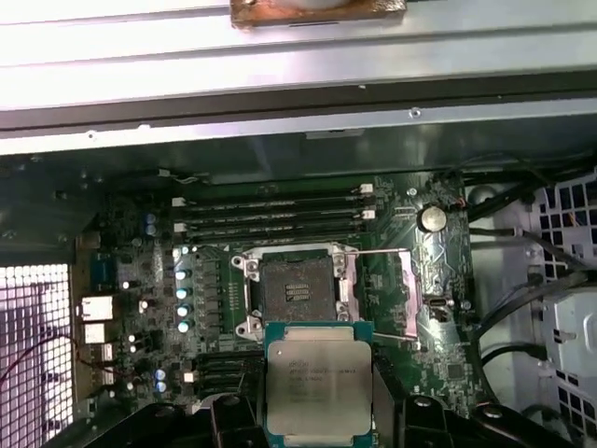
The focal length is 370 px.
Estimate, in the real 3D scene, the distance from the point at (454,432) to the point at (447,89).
0.128 m.

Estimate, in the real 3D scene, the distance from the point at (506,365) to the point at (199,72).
0.365 m.

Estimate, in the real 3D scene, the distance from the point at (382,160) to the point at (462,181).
0.084 m.

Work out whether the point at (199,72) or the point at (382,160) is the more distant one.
The point at (199,72).

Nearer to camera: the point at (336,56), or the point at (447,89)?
The point at (447,89).

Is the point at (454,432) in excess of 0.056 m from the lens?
Yep.

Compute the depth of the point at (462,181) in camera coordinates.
0.304 m.

